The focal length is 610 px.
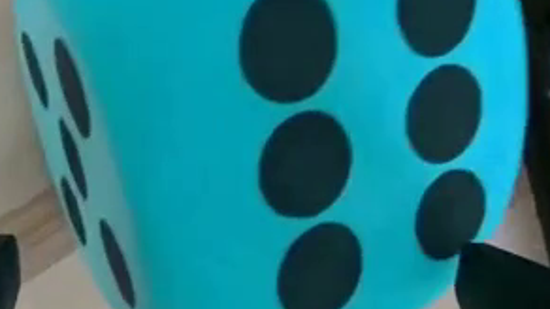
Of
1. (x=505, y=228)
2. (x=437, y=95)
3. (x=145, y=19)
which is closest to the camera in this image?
(x=145, y=19)

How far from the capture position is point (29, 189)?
149mm

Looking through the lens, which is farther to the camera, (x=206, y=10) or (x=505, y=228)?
(x=505, y=228)

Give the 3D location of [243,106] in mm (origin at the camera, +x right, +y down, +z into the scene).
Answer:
(-5, -7, 87)

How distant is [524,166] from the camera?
250mm

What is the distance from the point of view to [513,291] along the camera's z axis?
0.10 metres

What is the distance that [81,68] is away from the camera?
0.08 m

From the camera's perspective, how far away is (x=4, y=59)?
0.456ft

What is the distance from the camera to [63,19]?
8.5 centimetres

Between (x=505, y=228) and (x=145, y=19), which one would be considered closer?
(x=145, y=19)

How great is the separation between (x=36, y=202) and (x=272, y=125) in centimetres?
8.7

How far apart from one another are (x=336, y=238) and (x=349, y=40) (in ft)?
0.10

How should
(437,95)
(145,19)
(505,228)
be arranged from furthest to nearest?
(505,228) > (437,95) > (145,19)

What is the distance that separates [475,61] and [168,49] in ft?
0.17

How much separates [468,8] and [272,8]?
34 millimetres

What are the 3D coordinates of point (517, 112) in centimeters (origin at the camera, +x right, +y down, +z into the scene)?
(4.1, -0.7, 11.3)

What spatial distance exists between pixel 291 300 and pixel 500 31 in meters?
0.06

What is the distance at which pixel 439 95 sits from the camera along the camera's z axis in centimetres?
10.3

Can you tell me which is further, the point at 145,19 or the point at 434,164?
the point at 434,164

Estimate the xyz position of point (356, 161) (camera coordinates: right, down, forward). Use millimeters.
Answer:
(12, 1, 99)

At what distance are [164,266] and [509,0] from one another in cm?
7.0

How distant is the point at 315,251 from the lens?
0.10m

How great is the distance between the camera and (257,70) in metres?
0.09
